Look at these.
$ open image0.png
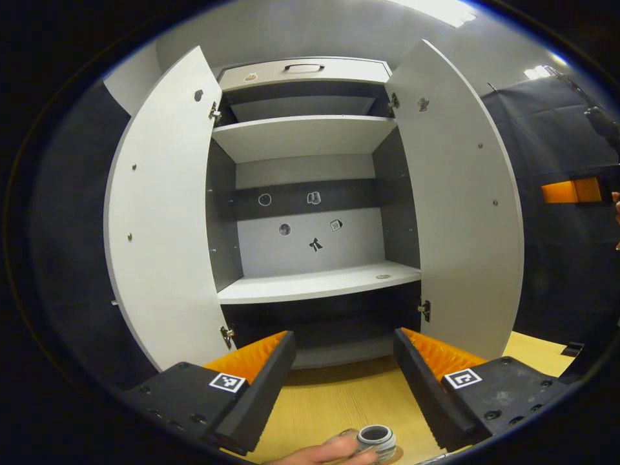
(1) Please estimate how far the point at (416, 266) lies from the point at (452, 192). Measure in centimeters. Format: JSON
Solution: {"answer_cm": 26.1}
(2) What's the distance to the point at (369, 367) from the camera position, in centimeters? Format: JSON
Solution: {"answer_cm": 49.3}
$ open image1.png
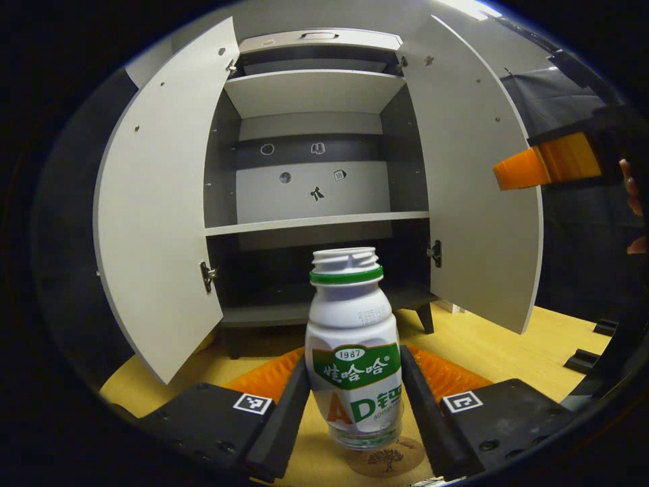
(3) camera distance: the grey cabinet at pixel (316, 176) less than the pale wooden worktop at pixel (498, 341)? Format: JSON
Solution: {"answer": false}
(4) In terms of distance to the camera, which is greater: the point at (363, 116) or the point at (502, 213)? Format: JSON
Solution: {"answer": "point at (363, 116)"}
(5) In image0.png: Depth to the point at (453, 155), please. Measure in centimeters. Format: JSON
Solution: {"answer_cm": 27.4}
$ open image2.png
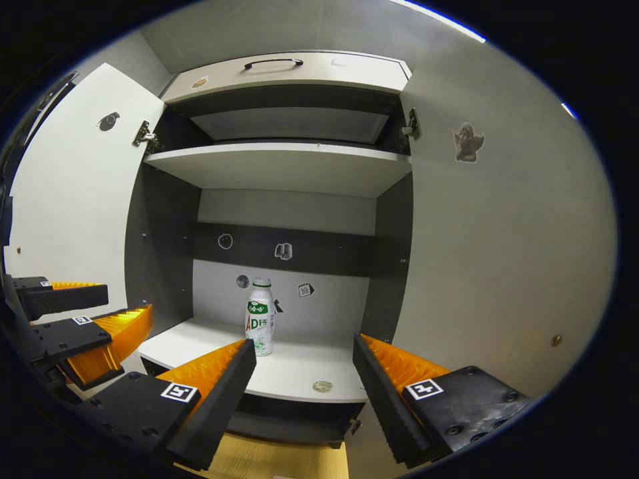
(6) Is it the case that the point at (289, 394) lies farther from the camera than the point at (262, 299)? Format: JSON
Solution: {"answer": false}
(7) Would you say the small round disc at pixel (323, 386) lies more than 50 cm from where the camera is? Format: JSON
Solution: {"answer": false}
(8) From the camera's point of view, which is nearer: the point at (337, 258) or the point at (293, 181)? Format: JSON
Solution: {"answer": "point at (293, 181)"}
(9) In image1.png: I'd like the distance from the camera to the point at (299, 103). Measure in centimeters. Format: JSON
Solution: {"answer_cm": 57.4}
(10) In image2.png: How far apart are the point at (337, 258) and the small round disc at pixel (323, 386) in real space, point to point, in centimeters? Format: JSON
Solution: {"answer_cm": 33.2}
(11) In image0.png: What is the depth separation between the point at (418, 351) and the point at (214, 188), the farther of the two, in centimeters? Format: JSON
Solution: {"answer_cm": 41.0}
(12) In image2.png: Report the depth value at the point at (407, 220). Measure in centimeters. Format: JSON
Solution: {"answer_cm": 32.7}
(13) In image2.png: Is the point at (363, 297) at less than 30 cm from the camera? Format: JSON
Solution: {"answer": false}
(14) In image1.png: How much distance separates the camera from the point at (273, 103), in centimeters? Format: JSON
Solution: {"answer_cm": 55.7}
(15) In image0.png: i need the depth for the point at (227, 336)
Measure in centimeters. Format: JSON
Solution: {"answer_cm": 38.9}
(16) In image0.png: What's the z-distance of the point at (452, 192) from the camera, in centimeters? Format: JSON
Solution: {"answer_cm": 29.5}
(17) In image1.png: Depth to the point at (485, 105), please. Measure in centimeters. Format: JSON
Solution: {"answer_cm": 19.6}
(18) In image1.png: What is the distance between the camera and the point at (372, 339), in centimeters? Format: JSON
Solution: {"answer_cm": 9.1}
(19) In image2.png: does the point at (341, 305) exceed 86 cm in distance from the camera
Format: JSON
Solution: {"answer": false}
